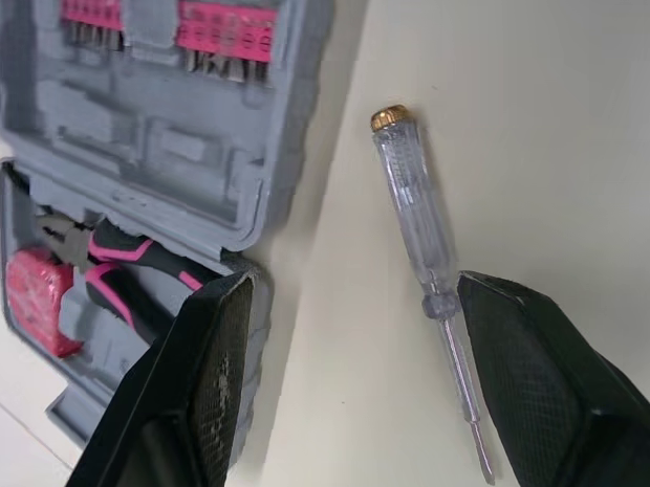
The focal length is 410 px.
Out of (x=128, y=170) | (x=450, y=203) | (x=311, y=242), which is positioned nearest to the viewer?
(x=450, y=203)

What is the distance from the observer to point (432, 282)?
13.5 cm

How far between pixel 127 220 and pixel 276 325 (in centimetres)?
8.5

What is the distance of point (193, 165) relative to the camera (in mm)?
170

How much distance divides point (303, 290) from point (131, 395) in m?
0.102

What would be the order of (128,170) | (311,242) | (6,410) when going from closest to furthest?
(311,242)
(128,170)
(6,410)

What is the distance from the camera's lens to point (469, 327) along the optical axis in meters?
0.107

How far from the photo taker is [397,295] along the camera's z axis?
0.142 metres

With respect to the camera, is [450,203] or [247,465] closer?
[450,203]

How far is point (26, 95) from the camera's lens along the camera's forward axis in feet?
0.739

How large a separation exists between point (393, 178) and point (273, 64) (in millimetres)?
54

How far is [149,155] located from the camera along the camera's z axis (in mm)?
182

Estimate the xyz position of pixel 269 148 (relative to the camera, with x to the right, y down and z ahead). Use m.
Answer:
(-0.018, -0.032, 0.137)

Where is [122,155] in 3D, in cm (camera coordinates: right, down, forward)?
(-9.4, -4.1, 19.0)

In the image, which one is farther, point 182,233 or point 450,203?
point 182,233

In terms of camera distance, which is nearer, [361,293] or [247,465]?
[361,293]

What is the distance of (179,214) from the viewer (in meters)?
0.167

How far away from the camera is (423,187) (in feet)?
0.431

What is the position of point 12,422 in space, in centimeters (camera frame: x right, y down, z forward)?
(-28.2, 16.1, 36.3)

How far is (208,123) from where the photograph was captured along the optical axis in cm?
16.4

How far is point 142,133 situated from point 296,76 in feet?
0.289

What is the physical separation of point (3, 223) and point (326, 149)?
228mm

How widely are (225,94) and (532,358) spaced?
0.138m
